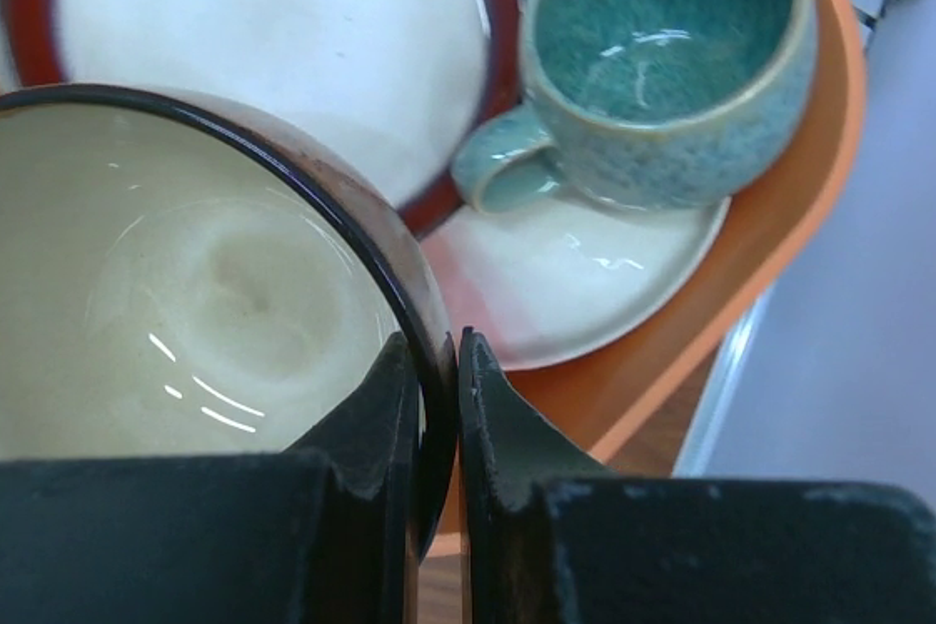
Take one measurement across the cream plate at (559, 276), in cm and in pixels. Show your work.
Physical size ≈ 6.6 cm
Edges: (572, 200), (590, 350)
Size in the image = √((590 − 572)² + (350 − 200)²) = 151 px
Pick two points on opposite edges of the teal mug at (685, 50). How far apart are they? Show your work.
Physical size ≈ 9.4 cm
Edges: (521, 53), (817, 49)
Size in the image = √((817 − 521)² + (53 − 49)²) = 296 px
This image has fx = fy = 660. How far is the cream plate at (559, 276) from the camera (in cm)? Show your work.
Depth = focal length × physical size / size in the image = 660 × 6.6 / 151 = 28.8 cm
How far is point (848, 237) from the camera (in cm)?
44.2
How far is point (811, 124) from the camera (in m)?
0.26
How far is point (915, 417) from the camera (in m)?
0.36
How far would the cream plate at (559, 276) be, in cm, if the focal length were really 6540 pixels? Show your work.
Depth = focal length × physical size / size in the image = 6540 × 6.6 / 151 = 285.9 cm
